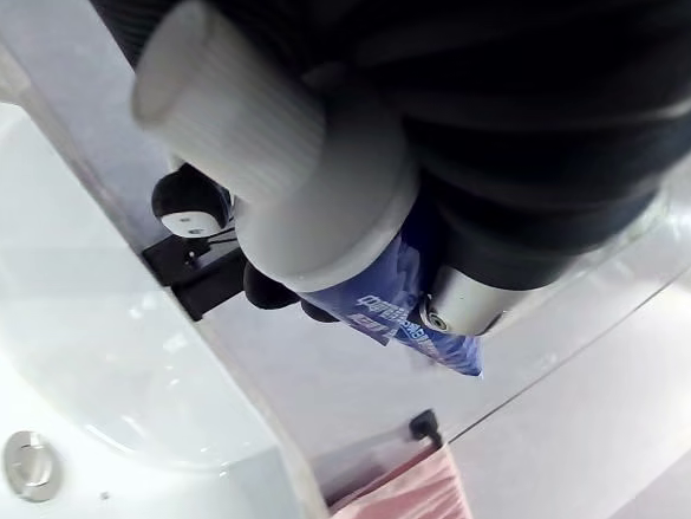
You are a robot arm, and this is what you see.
| depth at point column 298, row 248 | 7.0cm. |
| 3D distance between point column 375, row 281 and point column 357, row 116 | 3.3cm. |
| point column 375, row 281 camera depth | 7.6cm. |
| point column 298, row 248 to point column 429, row 330 dist | 5.3cm. |
| point column 429, row 330 depth estimate | 10.4cm. |
| point column 319, row 183 / point column 311, row 299 distance | 2.8cm. |
